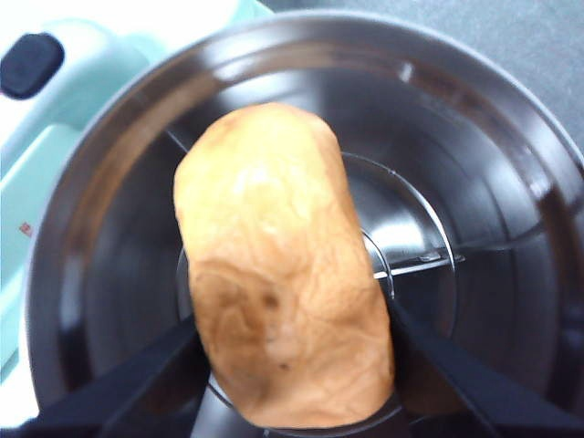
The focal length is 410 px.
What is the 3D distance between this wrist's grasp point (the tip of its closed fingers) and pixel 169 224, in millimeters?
57

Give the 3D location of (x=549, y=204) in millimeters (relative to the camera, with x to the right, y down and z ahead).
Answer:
(69, -4, 115)

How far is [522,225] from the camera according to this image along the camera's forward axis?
12.6cm

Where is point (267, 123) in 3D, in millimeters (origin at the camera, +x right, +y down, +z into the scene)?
(-8, -24, 103)

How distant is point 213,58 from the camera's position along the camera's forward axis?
11.1 centimetres

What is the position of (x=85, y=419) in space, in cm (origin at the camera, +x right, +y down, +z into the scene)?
(-3.5, 3.3, 6.8)

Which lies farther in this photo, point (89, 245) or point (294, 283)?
point (89, 245)

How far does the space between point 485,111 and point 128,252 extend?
0.12m

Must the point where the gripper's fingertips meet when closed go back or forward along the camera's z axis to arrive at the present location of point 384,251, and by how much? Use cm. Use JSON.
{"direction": "forward", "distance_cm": 4.4}

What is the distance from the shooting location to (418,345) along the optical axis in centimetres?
9.3

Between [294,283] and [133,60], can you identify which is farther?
[133,60]

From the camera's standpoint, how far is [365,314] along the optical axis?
0.10 meters

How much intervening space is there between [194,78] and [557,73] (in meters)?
0.24

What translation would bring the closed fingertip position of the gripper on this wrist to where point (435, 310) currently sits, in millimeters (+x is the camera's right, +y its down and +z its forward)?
(53, 7, 40)

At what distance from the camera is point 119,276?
13.2cm

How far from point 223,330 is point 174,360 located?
0.50 inches

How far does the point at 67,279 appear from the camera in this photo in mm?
114

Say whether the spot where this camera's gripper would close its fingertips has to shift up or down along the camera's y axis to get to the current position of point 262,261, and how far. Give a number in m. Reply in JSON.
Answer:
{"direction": "up", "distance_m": 0.019}

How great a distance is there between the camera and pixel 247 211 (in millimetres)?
97

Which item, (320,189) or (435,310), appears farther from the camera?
(435,310)

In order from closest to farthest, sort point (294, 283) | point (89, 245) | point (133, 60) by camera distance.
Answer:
point (294, 283) → point (89, 245) → point (133, 60)

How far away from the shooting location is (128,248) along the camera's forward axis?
0.436 ft

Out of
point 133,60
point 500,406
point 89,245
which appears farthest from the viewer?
point 133,60

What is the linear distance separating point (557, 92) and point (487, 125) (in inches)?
7.15

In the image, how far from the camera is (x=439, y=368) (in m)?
0.08

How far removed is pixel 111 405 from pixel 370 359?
56 mm
